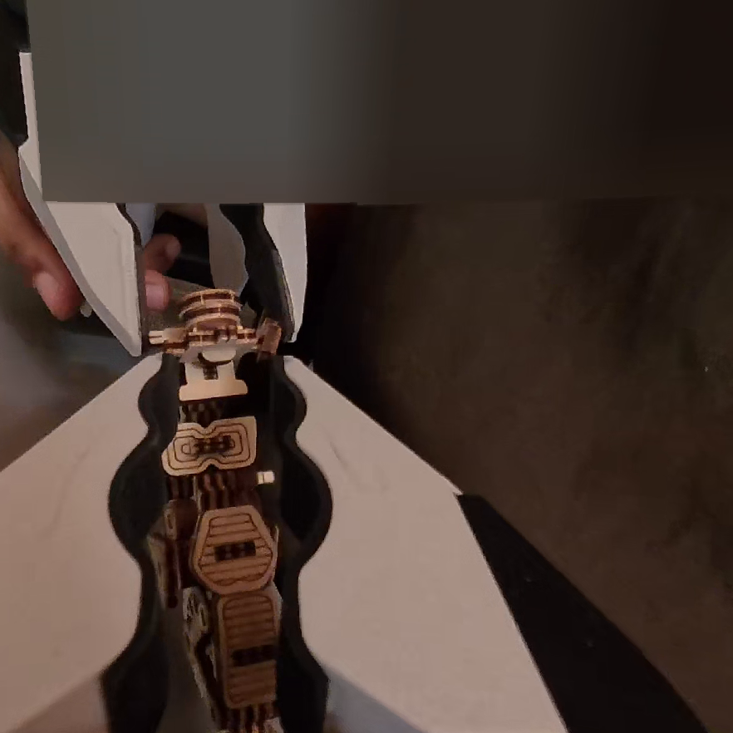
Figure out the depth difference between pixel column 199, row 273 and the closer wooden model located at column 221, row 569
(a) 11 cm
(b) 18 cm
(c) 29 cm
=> (b)
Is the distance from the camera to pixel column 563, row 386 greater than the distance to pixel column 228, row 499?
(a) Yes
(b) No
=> (a)
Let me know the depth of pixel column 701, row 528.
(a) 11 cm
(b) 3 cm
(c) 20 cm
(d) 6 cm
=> (c)
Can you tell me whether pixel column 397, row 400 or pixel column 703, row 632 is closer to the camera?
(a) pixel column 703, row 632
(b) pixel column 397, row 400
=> (a)
